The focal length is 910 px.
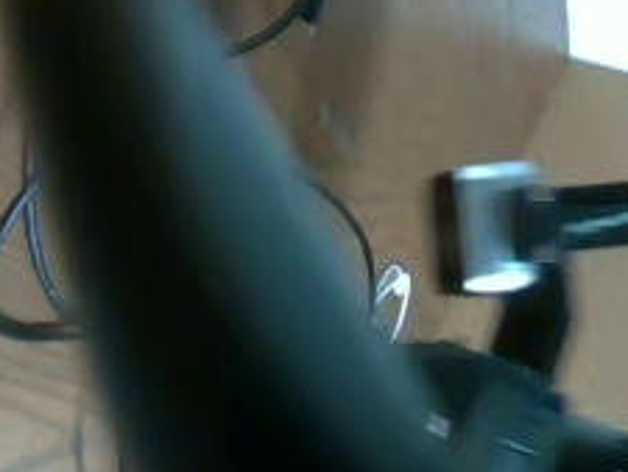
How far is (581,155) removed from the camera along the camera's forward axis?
3.400 feet

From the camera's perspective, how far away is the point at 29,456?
40.8 centimetres

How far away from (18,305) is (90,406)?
9.8 cm

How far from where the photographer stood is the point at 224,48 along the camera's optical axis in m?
0.43

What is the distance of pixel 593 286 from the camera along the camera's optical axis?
3.274 ft

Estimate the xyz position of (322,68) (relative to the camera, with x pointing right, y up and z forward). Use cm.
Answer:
(0.3, 9.4, 53.5)

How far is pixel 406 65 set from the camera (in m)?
0.65

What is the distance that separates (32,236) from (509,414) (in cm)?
20.7

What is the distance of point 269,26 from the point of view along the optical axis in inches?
18.20

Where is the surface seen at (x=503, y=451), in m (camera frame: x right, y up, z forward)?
(0.048, -0.055, 0.236)

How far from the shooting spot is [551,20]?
3.120 feet

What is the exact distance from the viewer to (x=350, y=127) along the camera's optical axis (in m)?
0.60

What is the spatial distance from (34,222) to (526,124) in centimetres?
76.0

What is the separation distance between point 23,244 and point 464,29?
0.47 metres

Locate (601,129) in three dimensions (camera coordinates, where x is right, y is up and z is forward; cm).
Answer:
(30.5, 11.1, 103.9)

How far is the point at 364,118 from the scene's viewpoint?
0.62m
